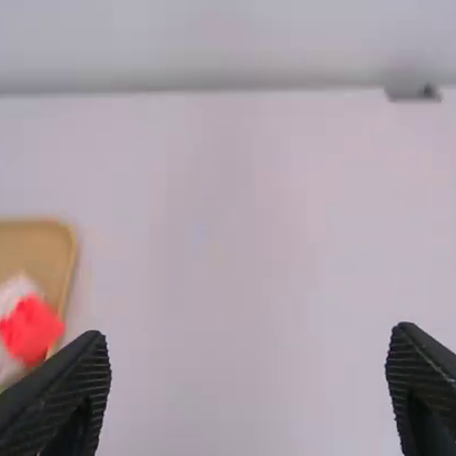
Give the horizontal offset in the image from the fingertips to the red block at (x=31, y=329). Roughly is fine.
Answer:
left: 14 centimeters
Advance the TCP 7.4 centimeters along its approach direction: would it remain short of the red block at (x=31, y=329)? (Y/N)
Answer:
Y
